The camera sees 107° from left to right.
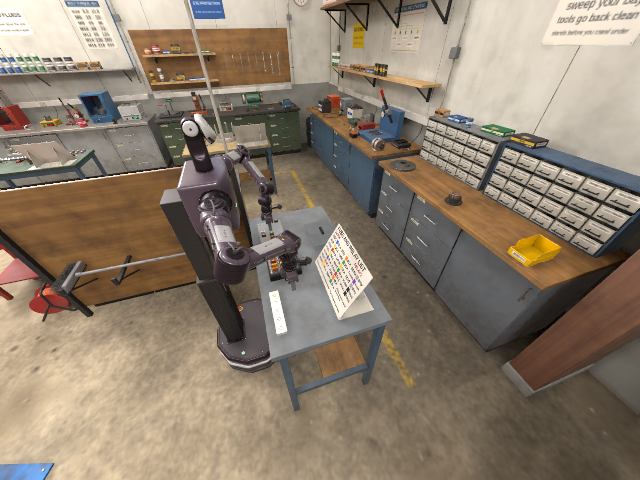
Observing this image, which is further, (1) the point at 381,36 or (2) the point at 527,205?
(1) the point at 381,36

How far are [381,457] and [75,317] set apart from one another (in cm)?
279.1

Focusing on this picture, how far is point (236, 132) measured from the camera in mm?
3206

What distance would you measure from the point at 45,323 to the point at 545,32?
14.973 ft

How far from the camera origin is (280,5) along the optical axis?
13.717 ft

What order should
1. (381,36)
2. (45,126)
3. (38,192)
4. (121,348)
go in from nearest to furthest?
(38,192) → (121,348) → (381,36) → (45,126)

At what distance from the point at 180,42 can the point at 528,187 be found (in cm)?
545.6

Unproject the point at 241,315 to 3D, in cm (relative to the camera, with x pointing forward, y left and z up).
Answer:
(186.6, 61.9, -59.5)

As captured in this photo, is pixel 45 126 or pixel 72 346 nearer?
pixel 72 346

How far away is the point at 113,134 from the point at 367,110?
14.212 ft

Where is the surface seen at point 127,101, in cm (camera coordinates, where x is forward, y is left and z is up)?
(433.2, 352.2, 253.4)

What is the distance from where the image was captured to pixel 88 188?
159.5cm

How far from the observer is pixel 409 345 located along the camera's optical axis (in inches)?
75.59

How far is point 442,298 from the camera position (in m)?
2.12

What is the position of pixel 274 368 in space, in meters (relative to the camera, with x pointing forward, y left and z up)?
(1.806, 0.347, -0.980)

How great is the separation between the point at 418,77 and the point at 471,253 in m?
2.22

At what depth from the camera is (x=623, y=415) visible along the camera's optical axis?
1541 millimetres

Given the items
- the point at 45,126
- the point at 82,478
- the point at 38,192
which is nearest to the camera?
the point at 82,478

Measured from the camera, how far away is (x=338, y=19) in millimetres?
4223

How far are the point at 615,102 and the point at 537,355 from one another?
1.56m

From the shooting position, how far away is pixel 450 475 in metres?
1.35

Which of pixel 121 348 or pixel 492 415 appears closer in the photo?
pixel 492 415

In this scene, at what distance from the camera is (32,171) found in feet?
9.06
